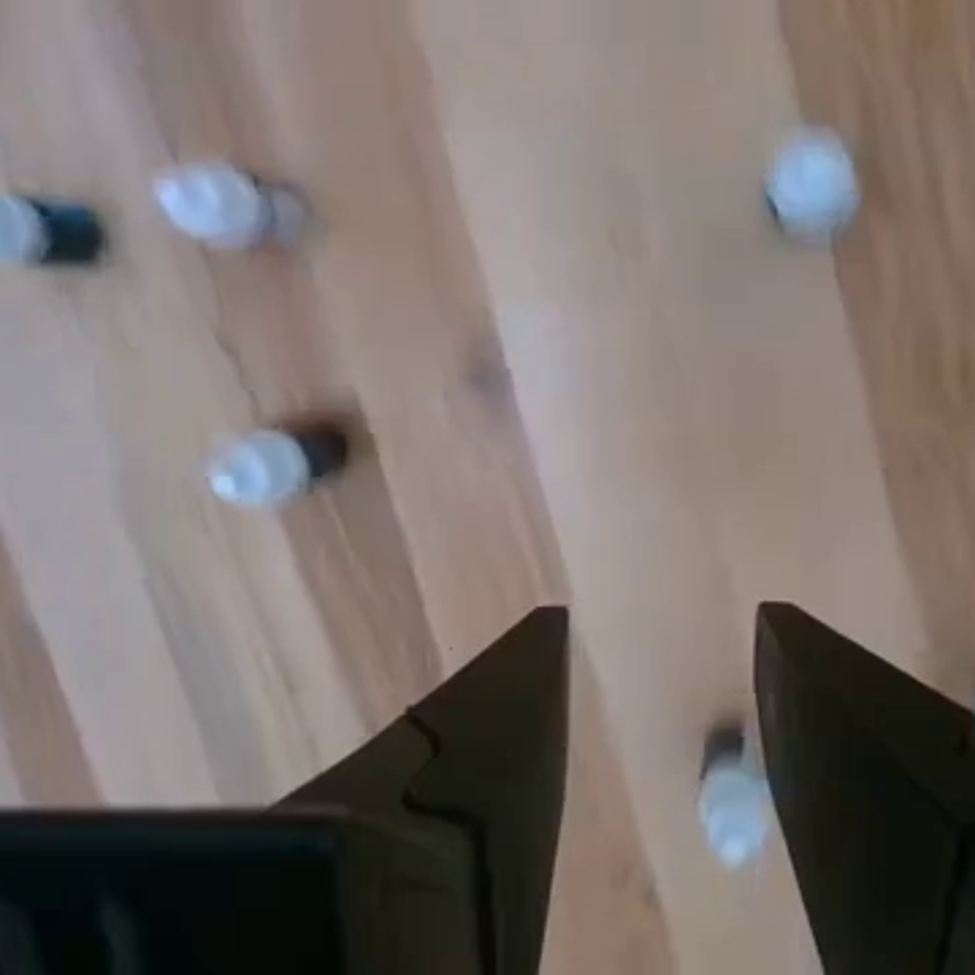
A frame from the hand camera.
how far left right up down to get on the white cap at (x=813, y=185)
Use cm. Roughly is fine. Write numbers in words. Right three centimetres, up five centimetres.
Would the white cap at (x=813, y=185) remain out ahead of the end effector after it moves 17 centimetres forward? No.
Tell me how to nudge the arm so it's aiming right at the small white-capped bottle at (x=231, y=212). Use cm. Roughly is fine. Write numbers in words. Left nine centimetres, up five centimetres.
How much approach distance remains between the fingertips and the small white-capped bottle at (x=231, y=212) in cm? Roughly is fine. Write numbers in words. Twelve centimetres.
